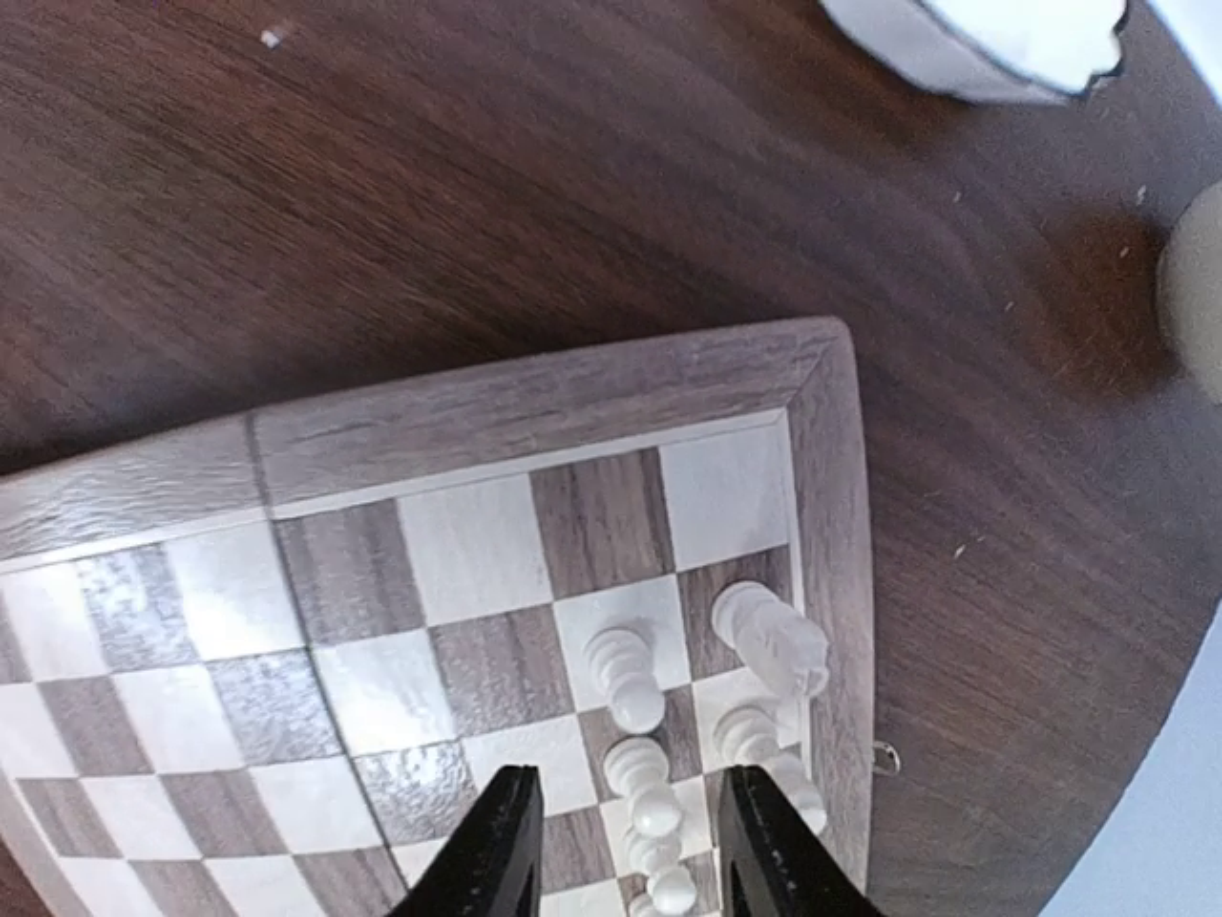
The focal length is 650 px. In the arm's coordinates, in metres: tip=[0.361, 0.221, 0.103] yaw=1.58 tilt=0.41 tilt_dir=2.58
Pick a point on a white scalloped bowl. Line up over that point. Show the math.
White scalloped bowl: pixel (969, 48)
Going straight down, the gripper lands at: (574, 668)
Error right in the picture ~ 0.104 m
Error up in the picture ~ 0.158 m
Picture right, in the arm's axes = (cos(yaw), sin(yaw)) = (cos(1.58), sin(1.58)) = (-0.009, 1.000)
Picture up, in the arm's axes = (-sin(yaw), cos(yaw)) = (-1.000, -0.009)
Move = error right * picture right + error up * picture up = 0.104 * (-0.009, 1.000) + 0.158 * (-1.000, -0.009) = (-0.159, 0.103) m
Goal = tip + move = (0.361, 0.221) + (-0.159, 0.103) = (0.202, 0.324) m
Distance to move = sqrt((-0.159)**2 + 0.103**2) = 0.189 m
Lined up already (within 0.02 m)? 0.189 >= 0.02, so no
